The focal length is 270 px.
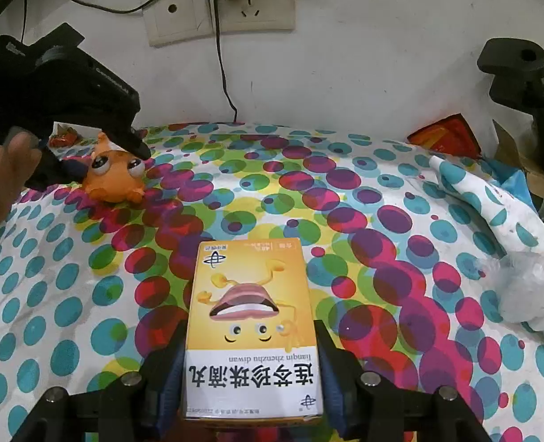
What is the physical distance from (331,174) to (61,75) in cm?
21.4

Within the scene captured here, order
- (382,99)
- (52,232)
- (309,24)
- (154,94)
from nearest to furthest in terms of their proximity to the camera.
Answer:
(52,232), (309,24), (382,99), (154,94)

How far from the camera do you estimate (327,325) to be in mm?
130

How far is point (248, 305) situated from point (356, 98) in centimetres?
25.7

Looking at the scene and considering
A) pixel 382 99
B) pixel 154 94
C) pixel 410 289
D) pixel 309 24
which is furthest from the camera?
pixel 154 94

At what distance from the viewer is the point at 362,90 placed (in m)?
0.261

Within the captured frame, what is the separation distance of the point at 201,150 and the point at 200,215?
4.18 inches

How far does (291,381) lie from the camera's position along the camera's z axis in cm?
8.2

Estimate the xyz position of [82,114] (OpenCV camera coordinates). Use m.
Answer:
(-0.129, -0.080, 0.147)

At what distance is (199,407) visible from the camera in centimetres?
7.4

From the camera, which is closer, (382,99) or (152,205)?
(152,205)

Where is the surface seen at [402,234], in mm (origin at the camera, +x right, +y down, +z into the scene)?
(91, 7, 176)

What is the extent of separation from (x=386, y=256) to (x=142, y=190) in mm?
195

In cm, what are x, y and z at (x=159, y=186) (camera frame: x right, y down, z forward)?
(-10.1, -3.3, 23.1)

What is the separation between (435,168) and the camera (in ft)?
0.660

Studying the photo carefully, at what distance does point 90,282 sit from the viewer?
155mm

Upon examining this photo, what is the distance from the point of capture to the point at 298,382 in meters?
0.082

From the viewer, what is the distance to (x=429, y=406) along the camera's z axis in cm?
5.9

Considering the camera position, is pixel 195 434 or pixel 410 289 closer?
pixel 195 434

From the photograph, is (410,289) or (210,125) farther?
(210,125)

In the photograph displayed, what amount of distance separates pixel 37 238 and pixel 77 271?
0.090m

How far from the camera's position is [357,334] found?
0.125 metres

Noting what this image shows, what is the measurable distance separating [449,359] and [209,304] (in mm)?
127
